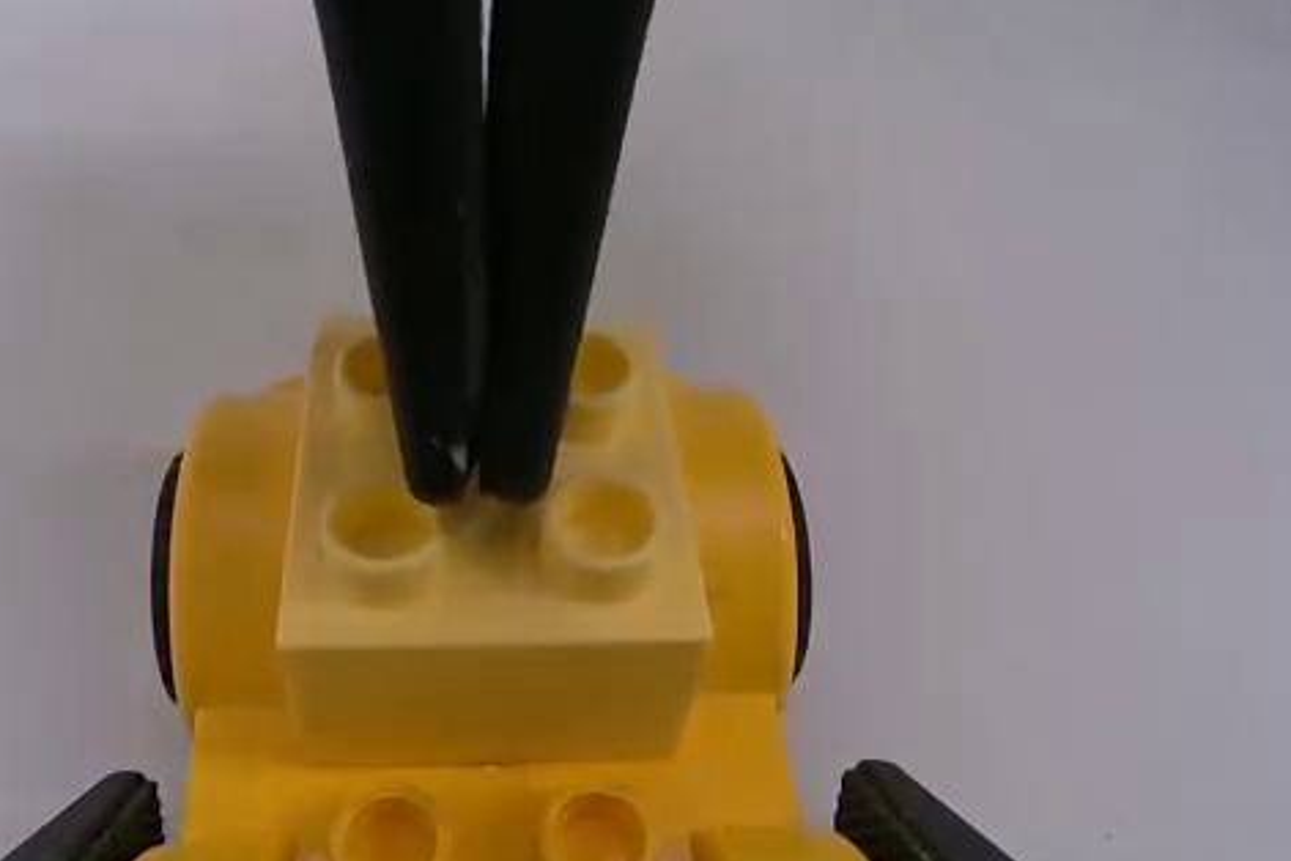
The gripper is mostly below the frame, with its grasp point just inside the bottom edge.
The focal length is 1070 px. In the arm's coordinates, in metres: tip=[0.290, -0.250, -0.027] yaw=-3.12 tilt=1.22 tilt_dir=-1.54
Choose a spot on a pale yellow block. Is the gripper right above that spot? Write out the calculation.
Pale yellow block: pixel (494, 662)
Going straight down, the gripper lands at: (508, 829)
Gap right in the image ~ 0.000 m
Gap up in the image ~ 0.001 m
Image right, in the arm's axes = (cos(yaw), sin(yaw)) = (cos(-3.12), sin(-3.12)) = (-1.000, -0.022)
Image up, in the arm's axes = (-sin(yaw), cos(yaw)) = (0.022, -1.000)
Move = gap right * image right + gap up * image up = 0.000 * (-1.000, -0.022) + 0.001 * (0.022, -1.000) = (0.000, -0.001) m
Target = tip + move = (0.290, -0.250) + (0.000, -0.001) = (0.290, -0.251) m
Distance to move = sqrt(0.000**2 + (-0.001)**2) = 0.001 m
Lined up (within 0.02 m)? 0.001 < 0.02, so yes
